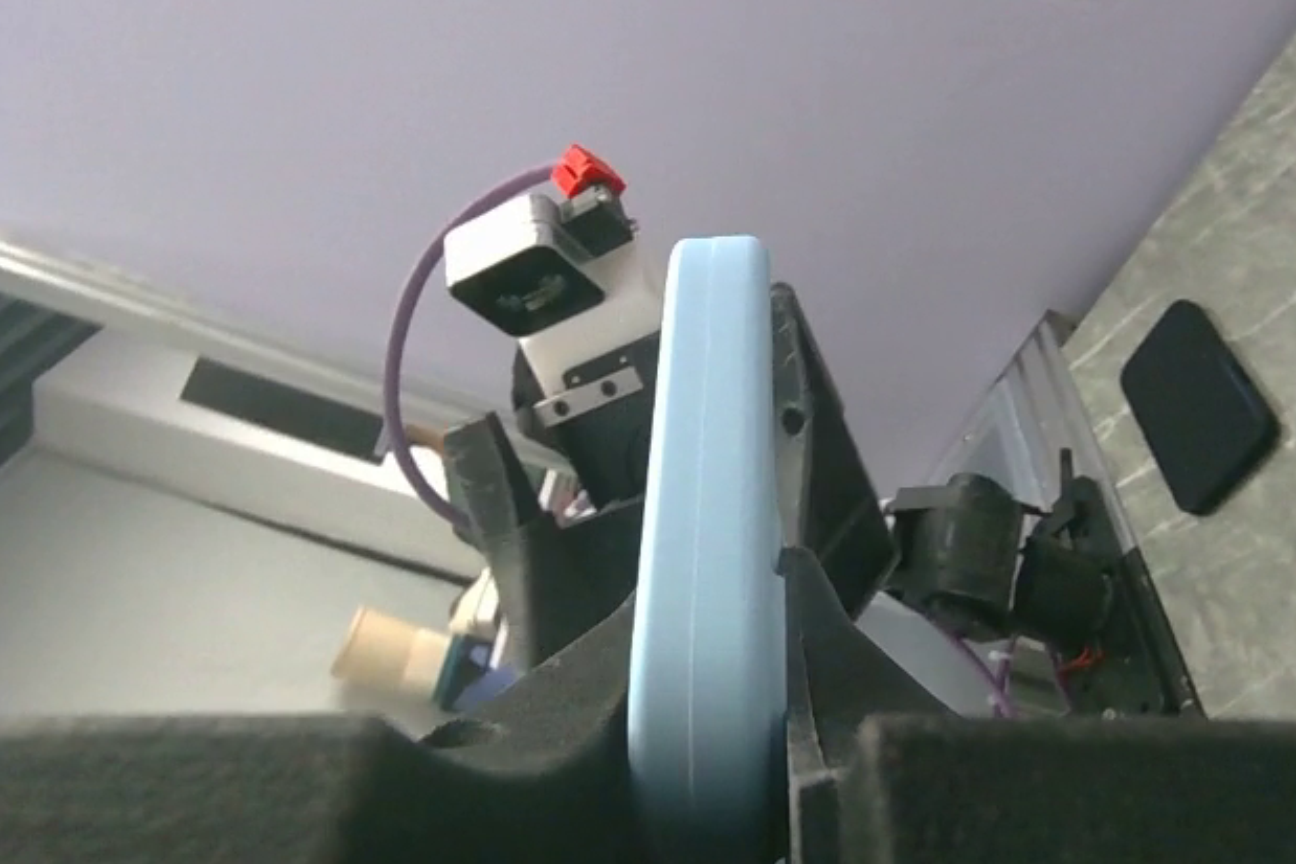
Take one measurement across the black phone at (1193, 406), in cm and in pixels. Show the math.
Actual size ≈ 7.9 cm
Edges: (1145, 440), (1245, 371)
Apparent size = √((1245 - 1145)² + (440 - 371)²) = 121 px
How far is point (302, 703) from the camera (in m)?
2.841
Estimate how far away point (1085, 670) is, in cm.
57.1
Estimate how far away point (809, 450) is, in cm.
28.2
